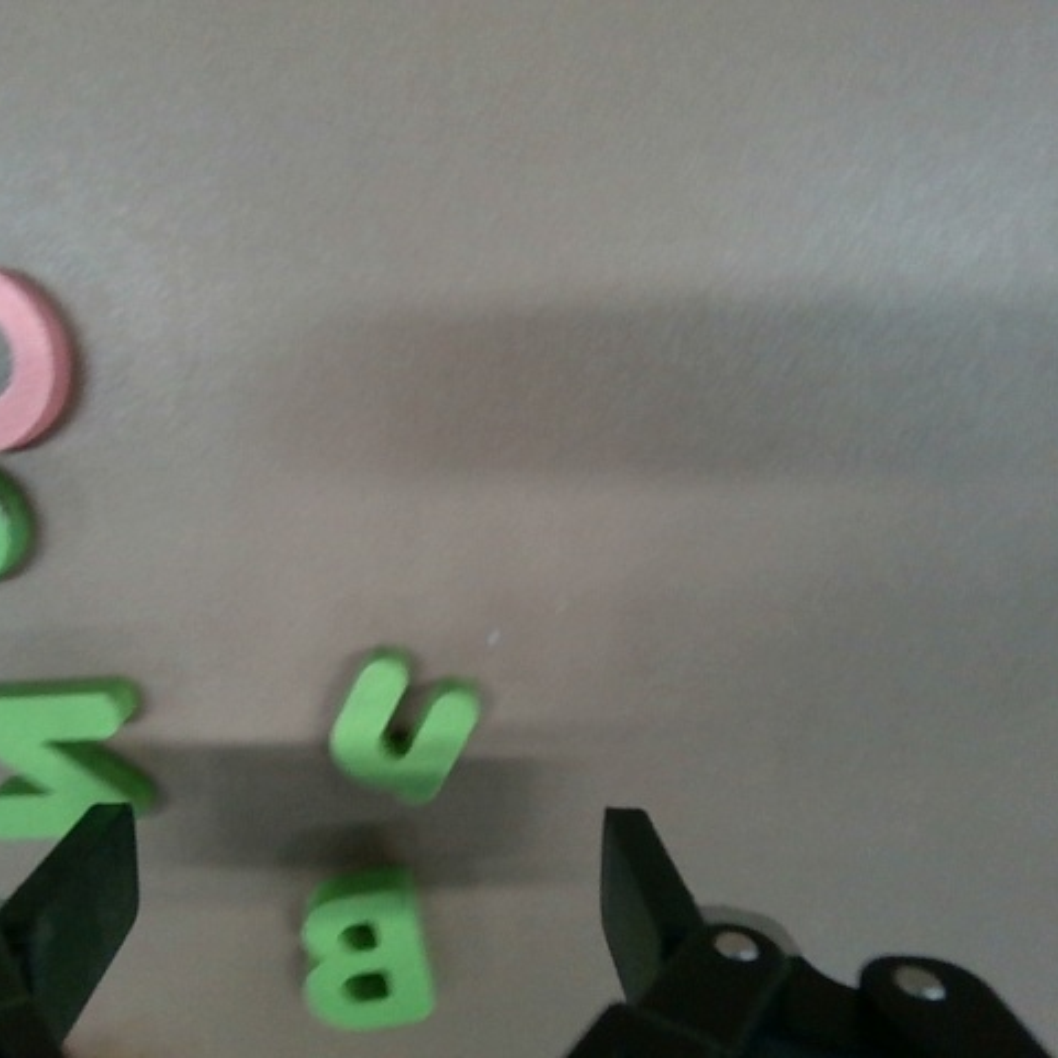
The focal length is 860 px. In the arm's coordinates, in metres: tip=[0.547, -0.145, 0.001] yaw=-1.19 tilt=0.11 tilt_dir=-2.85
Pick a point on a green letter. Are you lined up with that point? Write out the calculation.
Green letter: at (362, 937)
Where the gripper would land: (371, 832)
Error right in the image: about -0.002 m
Error up in the image: about -0.021 m
Image right, in the arm's axes = (cos(yaw), sin(yaw)) = (cos(-1.19), sin(-1.19)) = (0.372, -0.928)
Image up, in the arm's axes = (-sin(yaw), cos(yaw)) = (0.928, 0.372)
Move = error right * image right + error up * image up = -0.002 * (0.372, -0.928) + (-0.021) * (0.928, 0.372) = (-0.020, -0.006) m
New position = tip + move = (0.547, -0.145) + (-0.020, -0.006) = (0.527, -0.151) m
Length of the move = sqrt((-0.020)^2 + (-0.006)^2) = 0.021 m
Lined up (within 0.02 m)? 0.021 >= 0.02, so no
